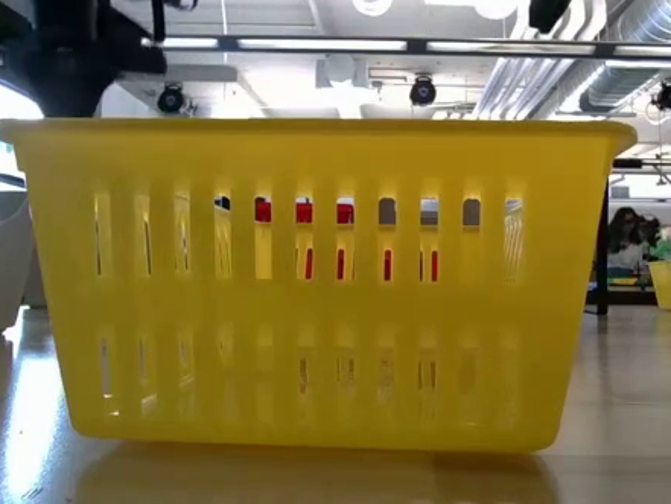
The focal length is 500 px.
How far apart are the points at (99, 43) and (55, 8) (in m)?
0.05
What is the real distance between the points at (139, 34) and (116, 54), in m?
0.12
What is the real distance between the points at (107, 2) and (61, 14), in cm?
5.3
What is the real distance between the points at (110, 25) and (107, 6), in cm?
1.7
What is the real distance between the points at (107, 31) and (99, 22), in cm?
1.2
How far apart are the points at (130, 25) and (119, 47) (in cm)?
11.0
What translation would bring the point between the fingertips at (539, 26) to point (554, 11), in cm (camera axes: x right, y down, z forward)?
1.6, -1.7, 0.6
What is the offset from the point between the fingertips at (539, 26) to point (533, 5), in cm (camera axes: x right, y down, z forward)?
-1.3, -0.9, -2.5
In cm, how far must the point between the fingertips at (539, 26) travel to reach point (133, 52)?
37.2
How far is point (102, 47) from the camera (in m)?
0.44
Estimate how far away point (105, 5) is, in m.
0.49
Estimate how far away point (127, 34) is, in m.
0.52
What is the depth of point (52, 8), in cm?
44.5
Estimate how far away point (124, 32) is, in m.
0.52
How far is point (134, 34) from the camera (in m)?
0.53
